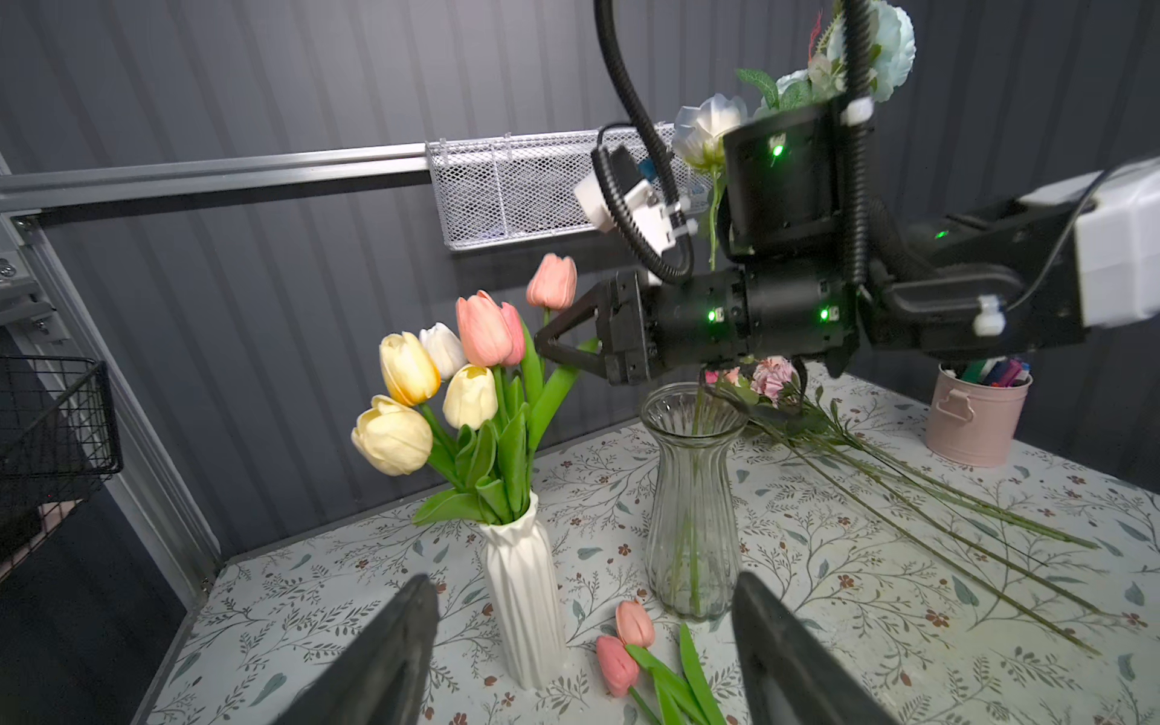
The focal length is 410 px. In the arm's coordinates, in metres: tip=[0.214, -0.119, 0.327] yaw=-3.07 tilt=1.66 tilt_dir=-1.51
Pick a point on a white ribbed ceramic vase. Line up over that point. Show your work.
White ribbed ceramic vase: pixel (522, 597)
Spot straight below the gripper: below the picture
Offset right in the picture ≈ -0.076 m
Offset up in the picture ≈ 0.178 m
Picture right, in the arm's axes = (cos(yaw), sin(yaw)) = (cos(-3.07), sin(-3.07)) = (-0.997, -0.072)
Picture up, in the arm's axes = (-sin(yaw), cos(yaw)) = (0.072, -0.997)
Move = offset right · picture right + offset up · picture up = -0.076 · (-0.997, -0.072) + 0.178 · (0.072, -0.997) = (0.089, -0.172) m
Target = tip + move = (0.214, -0.119) + (0.089, -0.172) = (0.303, -0.291) m
Distance to move = √(0.089² + (-0.172)²) = 0.194 m
Already lined up (within 0.02 m)? 0.194 ≥ 0.02, so no
